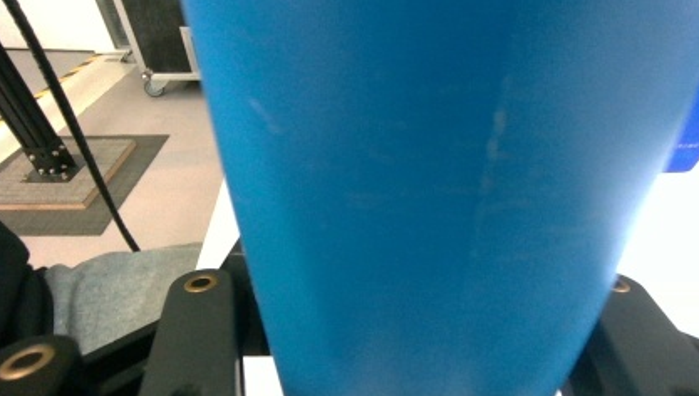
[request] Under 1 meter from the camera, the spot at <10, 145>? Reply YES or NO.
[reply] NO.
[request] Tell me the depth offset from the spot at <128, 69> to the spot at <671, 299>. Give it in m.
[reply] Around -1.988 meters, I think.
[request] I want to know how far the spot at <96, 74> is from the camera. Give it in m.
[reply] About 2.112 meters from the camera.
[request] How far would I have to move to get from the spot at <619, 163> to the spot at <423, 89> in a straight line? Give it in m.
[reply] Estimated: 0.027 meters.
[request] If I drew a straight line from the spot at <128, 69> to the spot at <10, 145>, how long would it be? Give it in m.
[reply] Roughly 0.949 meters.
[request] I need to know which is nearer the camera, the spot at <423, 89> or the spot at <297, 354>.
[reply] The nearer one is the spot at <423, 89>.
